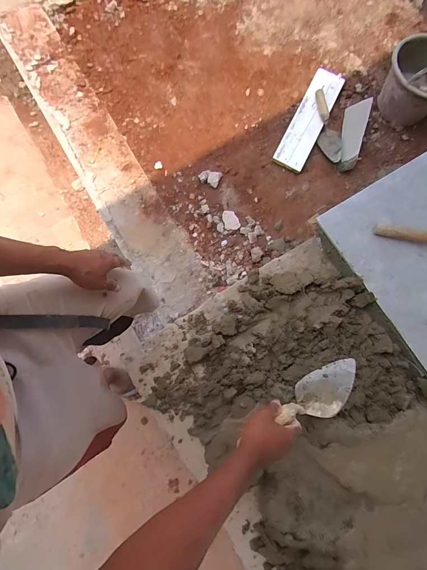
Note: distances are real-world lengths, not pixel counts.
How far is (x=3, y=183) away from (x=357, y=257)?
1723 mm

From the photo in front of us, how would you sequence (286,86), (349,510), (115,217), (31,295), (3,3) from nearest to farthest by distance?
(31,295) → (349,510) → (115,217) → (286,86) → (3,3)

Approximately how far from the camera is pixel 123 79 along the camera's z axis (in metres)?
1.346

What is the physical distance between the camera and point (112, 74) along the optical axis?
4.381 feet

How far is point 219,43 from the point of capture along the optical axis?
1.326m

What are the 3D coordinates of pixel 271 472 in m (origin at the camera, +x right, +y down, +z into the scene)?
(0.122, 0.394, 0.660)

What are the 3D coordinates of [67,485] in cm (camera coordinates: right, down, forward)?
(-56.3, 77.3, 121.2)

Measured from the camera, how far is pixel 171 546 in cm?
36.7

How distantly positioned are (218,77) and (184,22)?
322 millimetres

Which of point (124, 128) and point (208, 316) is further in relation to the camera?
point (124, 128)

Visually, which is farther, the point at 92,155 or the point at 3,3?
the point at 3,3

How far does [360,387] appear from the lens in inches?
28.61

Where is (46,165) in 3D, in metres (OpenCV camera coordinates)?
(-0.898, -0.639, 1.686)

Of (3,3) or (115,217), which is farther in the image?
(3,3)

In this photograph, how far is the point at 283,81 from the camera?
52.53 inches

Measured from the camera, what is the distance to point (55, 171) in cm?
166.5

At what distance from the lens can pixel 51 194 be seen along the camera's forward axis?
5.215ft

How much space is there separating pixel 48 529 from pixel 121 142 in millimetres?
1488

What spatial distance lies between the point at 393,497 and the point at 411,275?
48.9 centimetres

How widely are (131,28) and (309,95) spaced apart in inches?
32.59

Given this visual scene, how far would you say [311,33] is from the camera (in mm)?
1381

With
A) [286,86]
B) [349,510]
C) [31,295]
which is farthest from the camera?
[286,86]

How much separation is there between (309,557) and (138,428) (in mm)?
791
